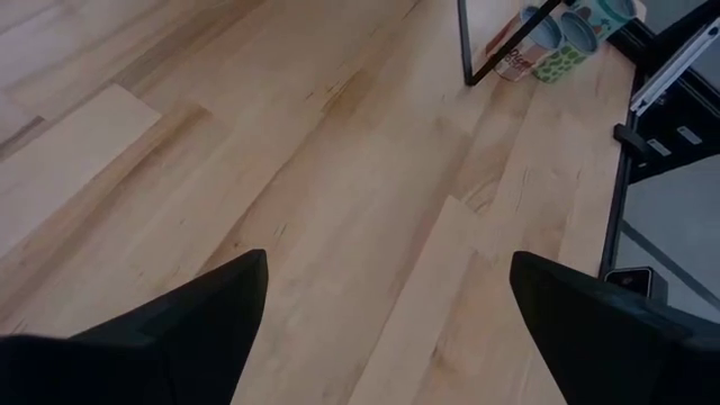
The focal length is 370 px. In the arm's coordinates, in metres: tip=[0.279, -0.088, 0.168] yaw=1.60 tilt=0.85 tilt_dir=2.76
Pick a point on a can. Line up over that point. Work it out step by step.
Can: pixel (541, 43)
Where the gripper would land: (275, 323)
Offset right in the picture ≈ 0.248 m
Offset up in the picture ≈ 0.299 m
Picture right, in the arm's axes = (cos(yaw), sin(yaw)) = (cos(1.60), sin(1.60)) = (-0.029, 1.000)
Picture up, in the arm's axes = (-sin(yaw), cos(yaw)) = (-1.000, -0.029)
Move = offset right × picture right + offset up × picture up = 0.248 × (-0.029, 1.000) + 0.299 × (-1.000, -0.029) = (-0.306, 0.239) m
New position = tip + move = (0.279, -0.088) + (-0.306, 0.239) = (-0.027, 0.151) m
Distance to move = √((-0.306)² + 0.239²) = 0.388 m
Lined up before the move (within 0.02 m)? 0.388 ≥ 0.02, so no
